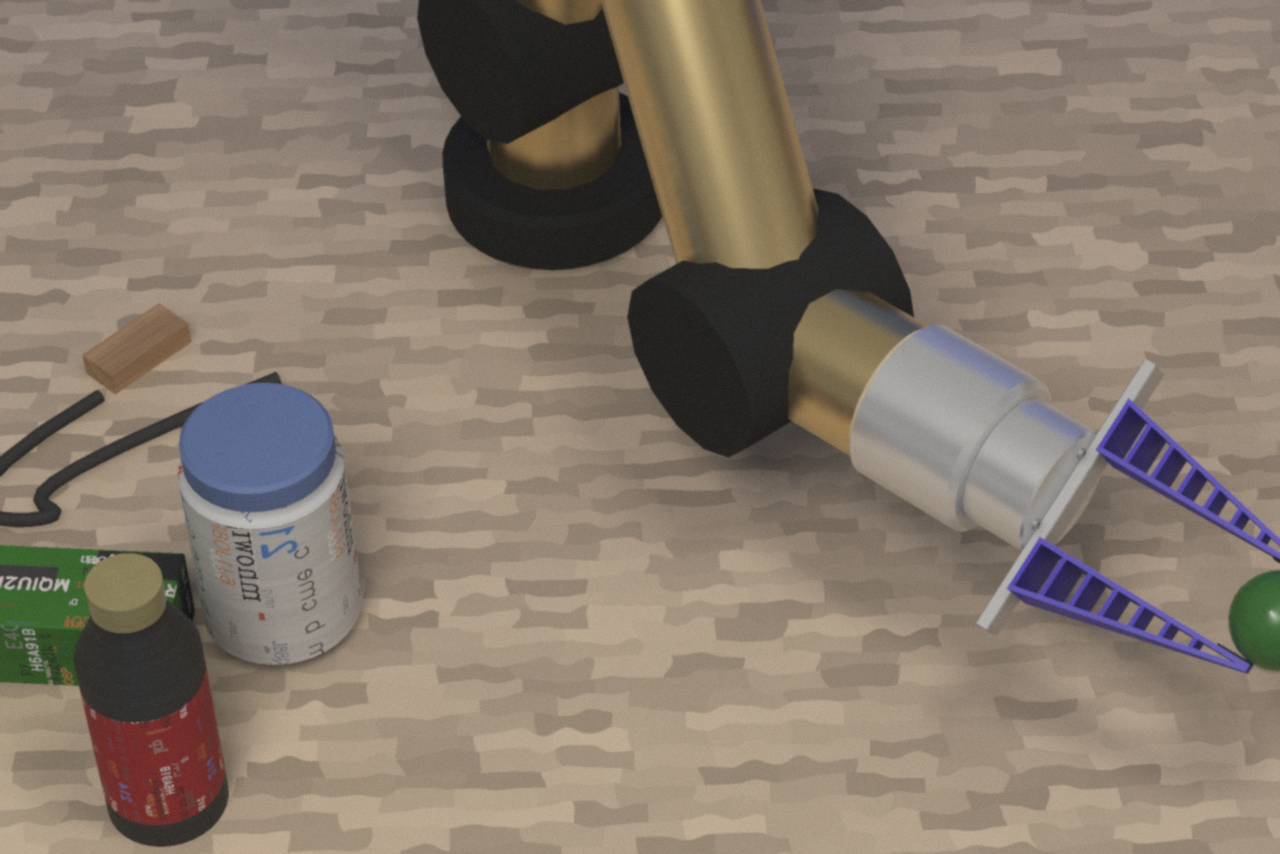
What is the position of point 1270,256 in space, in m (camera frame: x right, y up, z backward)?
(0.305, 0.083, -1.572)

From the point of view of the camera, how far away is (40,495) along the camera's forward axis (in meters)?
1.471

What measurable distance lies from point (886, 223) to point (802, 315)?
250 millimetres

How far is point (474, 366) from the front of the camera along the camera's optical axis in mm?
1532

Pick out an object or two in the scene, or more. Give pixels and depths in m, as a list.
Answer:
- jar (269,523): 1.336 m
- block (137,348): 1.528 m

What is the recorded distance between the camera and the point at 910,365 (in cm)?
132.8

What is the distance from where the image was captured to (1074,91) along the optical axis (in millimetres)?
1661

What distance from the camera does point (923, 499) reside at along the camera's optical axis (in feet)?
4.363

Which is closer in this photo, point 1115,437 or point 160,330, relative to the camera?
point 1115,437

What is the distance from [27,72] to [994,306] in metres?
0.524

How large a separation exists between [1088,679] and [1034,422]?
139mm

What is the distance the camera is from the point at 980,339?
5.041 ft

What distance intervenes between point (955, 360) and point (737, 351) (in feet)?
0.295

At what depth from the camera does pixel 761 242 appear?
135.8 cm

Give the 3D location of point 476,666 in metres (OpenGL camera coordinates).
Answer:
(-0.071, -0.103, -1.403)

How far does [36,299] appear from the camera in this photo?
1571 mm

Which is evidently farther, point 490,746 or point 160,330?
point 160,330

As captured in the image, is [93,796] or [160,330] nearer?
[93,796]
